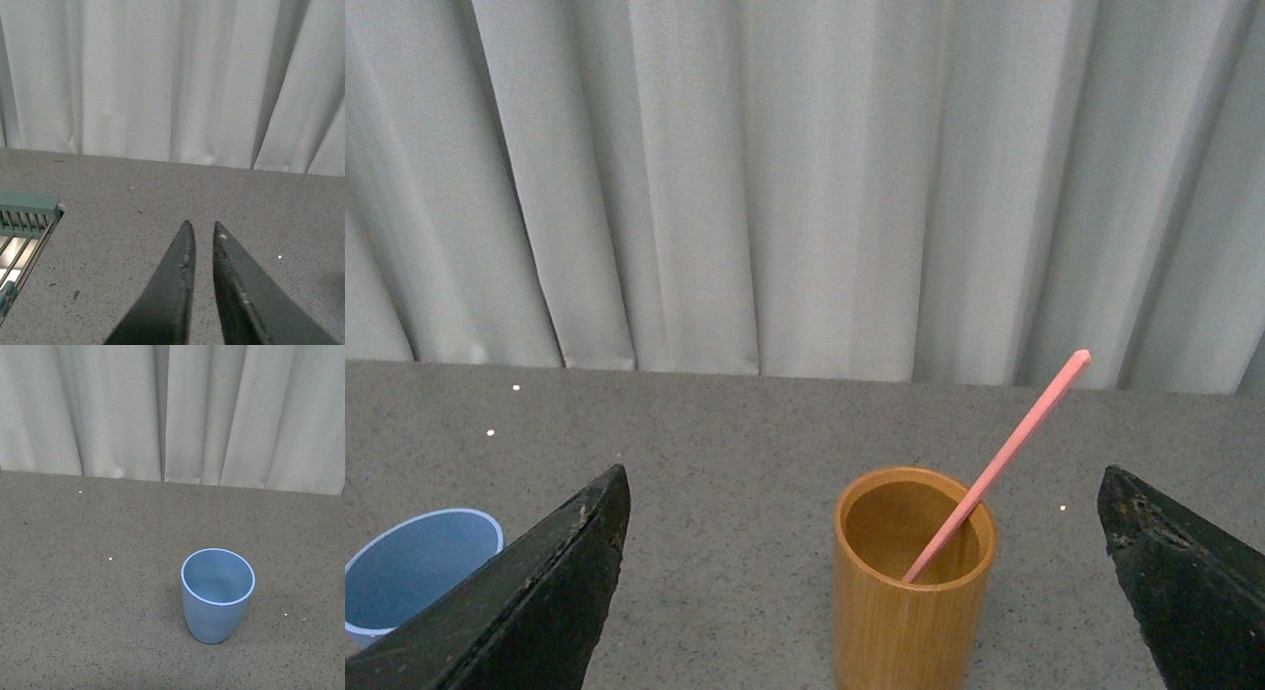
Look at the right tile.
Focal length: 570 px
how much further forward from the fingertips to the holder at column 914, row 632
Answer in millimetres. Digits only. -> 93
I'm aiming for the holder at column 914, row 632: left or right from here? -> right
